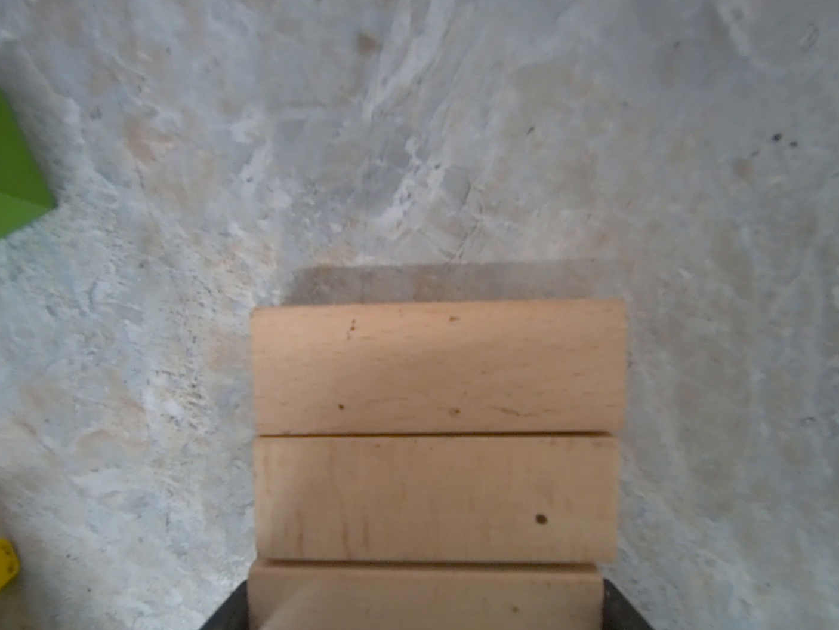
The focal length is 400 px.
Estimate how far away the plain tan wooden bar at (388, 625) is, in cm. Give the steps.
Actual size ≈ 7.1 cm
Edges: (250, 624), (600, 628)
Apparent size = √((600 - 250)² + (628 - 624)²) = 350 px
Distance from the camera = focal length × actual size / apparent size = 400 × 7.1 / 350 = 8.1 cm
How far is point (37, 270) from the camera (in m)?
0.097
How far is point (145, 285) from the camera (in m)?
0.096
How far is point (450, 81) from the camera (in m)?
0.091
